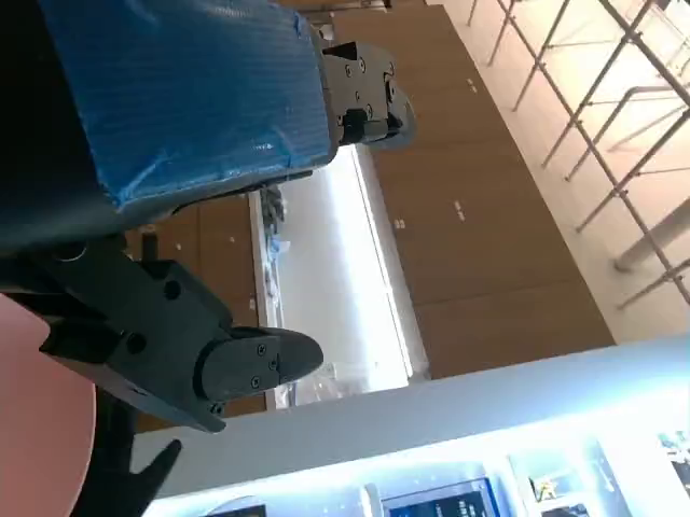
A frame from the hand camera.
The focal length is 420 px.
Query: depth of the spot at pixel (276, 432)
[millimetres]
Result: 1154 mm
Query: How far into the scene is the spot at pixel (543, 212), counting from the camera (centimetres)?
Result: 212.4 cm
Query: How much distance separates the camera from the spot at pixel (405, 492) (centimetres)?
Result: 116.6 cm
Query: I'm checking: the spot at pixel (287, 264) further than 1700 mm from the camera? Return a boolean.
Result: true
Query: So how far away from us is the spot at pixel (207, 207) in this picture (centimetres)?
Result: 206.7 cm
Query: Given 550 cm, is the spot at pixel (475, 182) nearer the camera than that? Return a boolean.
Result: true
